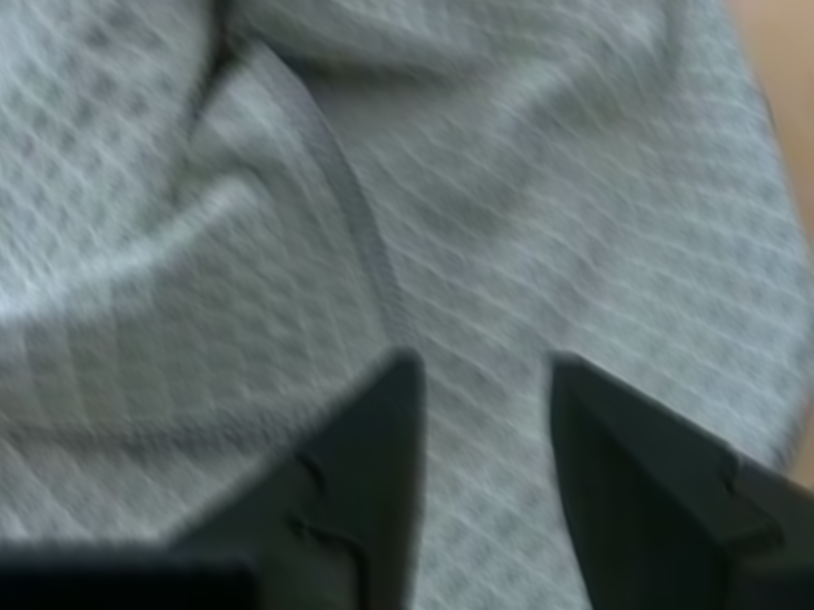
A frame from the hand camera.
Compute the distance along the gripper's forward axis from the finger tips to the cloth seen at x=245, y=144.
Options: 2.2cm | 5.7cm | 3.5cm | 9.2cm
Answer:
5.7cm
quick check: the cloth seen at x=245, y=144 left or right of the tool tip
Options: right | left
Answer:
left
